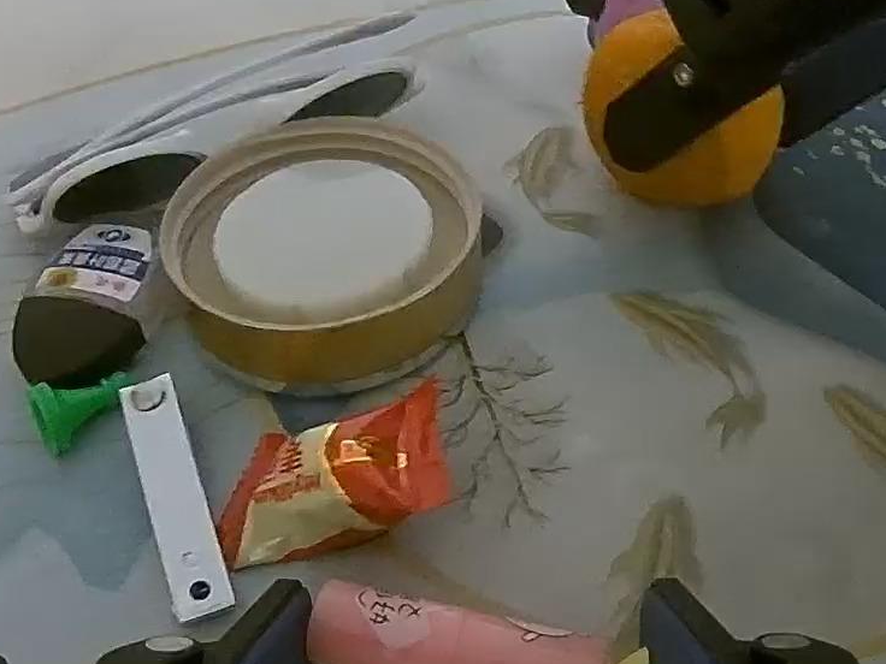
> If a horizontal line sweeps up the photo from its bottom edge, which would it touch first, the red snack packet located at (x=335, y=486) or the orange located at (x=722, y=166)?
The red snack packet.
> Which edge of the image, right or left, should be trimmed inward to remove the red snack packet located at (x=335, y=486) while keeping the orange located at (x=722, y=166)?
Left.
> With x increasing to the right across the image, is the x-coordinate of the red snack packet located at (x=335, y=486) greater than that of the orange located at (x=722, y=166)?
No.
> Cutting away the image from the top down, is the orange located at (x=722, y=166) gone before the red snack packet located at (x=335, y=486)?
Yes.
